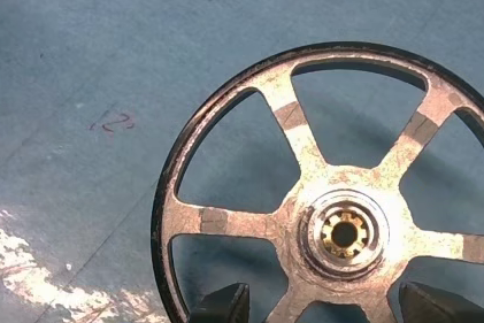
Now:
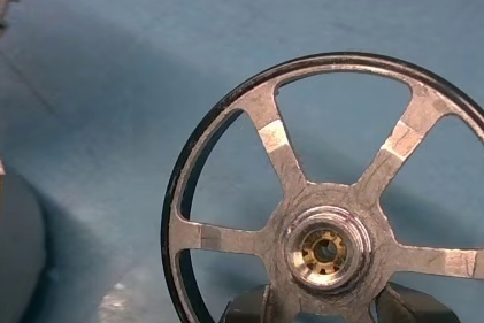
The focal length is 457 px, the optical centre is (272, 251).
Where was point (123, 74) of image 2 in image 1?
out of view
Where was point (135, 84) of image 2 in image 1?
out of view
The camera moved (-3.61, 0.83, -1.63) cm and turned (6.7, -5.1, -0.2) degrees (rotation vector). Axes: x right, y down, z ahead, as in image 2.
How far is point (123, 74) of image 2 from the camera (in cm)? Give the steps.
In image 1: out of view, so can't triangulate
Estimated depth ≈ 18.2 cm
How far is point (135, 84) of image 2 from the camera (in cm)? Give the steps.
In image 1: out of view, so can't triangulate
Estimated depth ≈ 18.0 cm
